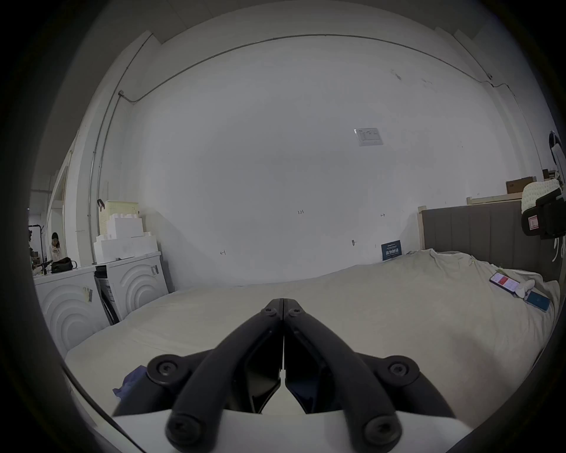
Query: For the spot at (x=365, y=346) and the spot at (x=202, y=236), whose distance to the camera is larger?
Result: the spot at (x=202, y=236)
Query: Kindly provide the distance between the spot at (x=215, y=200) and the spot at (x=203, y=281). [metres]
Result: about 0.68 meters
Query: Could you estimate how far the spot at (x=203, y=281) is from the camera (metres)?
Result: about 1.26 meters
Query: Would you say the spot at (x=255, y=208) lies more than 2.9 meters from where the camera is? True or false?
Result: false
Query: Range to the spot at (x=353, y=241) (metres)?
Result: about 1.14 meters
Query: Does the gap between the lens and the spot at (x=192, y=172) exceed 2 meters? True or false?
Result: false
